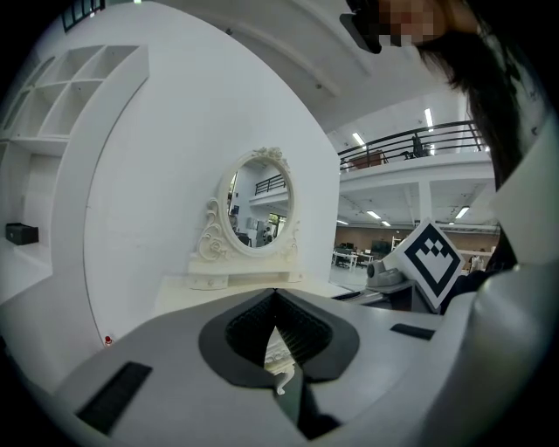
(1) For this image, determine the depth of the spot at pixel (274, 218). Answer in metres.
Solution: 0.912 meters or so.
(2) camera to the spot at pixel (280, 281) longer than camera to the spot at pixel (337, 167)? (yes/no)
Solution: no
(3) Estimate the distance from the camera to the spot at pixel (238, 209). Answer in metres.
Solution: 0.743 meters from the camera.
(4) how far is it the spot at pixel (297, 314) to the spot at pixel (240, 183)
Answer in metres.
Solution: Somewhere around 0.769 meters.
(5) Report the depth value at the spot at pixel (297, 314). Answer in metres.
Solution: Roughly 0.079 meters from the viewpoint.
